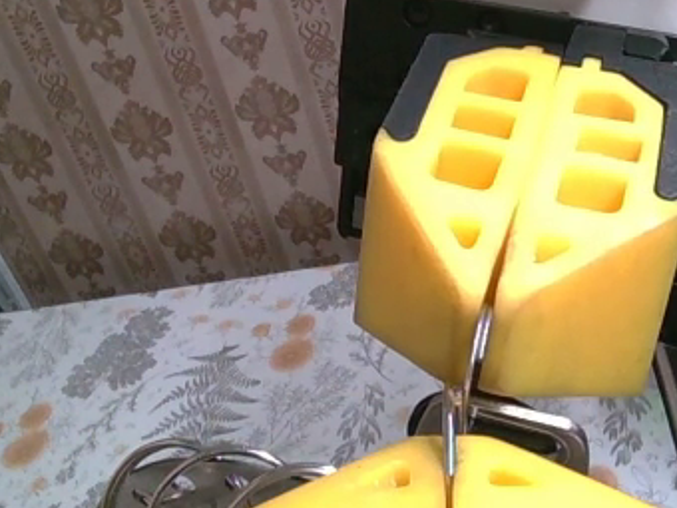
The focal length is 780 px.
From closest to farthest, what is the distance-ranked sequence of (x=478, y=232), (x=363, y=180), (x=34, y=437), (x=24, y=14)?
(x=478, y=232)
(x=363, y=180)
(x=34, y=437)
(x=24, y=14)

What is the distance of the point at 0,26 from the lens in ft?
2.625

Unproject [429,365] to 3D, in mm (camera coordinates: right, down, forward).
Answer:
(13, 15, 108)

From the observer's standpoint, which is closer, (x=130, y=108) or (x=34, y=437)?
(x=34, y=437)

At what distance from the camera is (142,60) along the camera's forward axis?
2.611 feet

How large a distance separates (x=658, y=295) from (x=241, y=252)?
2.693 feet

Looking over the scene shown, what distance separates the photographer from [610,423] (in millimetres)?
550

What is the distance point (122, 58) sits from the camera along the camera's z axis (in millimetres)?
799

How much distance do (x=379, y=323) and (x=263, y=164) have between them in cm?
73.6

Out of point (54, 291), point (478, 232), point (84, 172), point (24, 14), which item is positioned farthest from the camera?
point (54, 291)

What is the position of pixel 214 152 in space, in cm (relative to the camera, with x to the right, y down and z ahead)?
(-13.1, -11.0, 84.5)

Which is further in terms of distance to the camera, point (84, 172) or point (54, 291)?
point (54, 291)

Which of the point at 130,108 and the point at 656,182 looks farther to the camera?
the point at 130,108

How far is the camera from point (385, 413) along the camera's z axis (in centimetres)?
62.8

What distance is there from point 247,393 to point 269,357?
4.6 cm

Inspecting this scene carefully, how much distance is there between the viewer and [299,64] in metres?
0.770

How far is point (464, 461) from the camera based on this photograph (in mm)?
83

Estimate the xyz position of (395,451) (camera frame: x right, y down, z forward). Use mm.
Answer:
(6, 22, 87)

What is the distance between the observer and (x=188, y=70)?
79.5 centimetres

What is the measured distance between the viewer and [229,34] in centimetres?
76.4

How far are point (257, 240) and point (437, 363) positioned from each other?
2.640 ft

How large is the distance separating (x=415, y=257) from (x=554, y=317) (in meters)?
0.021

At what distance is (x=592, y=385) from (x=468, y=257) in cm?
2.8
